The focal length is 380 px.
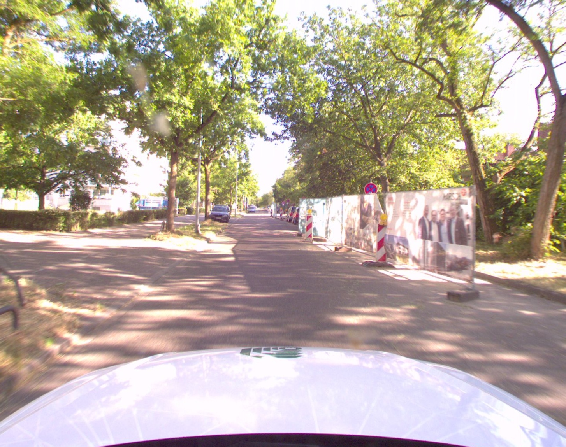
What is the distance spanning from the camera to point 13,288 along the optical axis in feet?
18.4

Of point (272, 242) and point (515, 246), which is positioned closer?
point (515, 246)

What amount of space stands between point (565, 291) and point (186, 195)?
48.0 m

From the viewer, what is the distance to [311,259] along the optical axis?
36.4ft

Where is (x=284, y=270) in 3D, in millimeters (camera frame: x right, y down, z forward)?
(9, 1095, 9180)

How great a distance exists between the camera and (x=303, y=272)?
8.88 meters

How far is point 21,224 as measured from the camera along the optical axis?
16.2 metres

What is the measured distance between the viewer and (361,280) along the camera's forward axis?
8075 millimetres

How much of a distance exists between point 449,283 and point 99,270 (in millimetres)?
7558

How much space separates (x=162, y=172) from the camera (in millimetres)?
69799

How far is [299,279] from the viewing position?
805 cm

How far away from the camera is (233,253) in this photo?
489 inches

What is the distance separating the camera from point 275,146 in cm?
2161

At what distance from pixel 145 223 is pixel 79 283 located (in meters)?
19.7

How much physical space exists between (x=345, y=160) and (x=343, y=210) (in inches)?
746

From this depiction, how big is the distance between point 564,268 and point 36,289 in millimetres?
11123

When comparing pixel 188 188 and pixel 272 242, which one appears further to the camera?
pixel 188 188

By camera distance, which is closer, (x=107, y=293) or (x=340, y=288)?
(x=107, y=293)

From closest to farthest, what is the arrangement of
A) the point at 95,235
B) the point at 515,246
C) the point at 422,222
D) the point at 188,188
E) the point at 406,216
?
the point at 422,222 → the point at 406,216 → the point at 515,246 → the point at 95,235 → the point at 188,188

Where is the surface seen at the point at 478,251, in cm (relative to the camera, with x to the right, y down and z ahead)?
(643, 87, 1285)

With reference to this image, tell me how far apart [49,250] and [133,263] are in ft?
10.2

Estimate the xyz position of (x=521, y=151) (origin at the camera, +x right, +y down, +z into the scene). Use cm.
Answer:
(800, -242, 1301)

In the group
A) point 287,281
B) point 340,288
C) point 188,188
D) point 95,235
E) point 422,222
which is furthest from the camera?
point 188,188
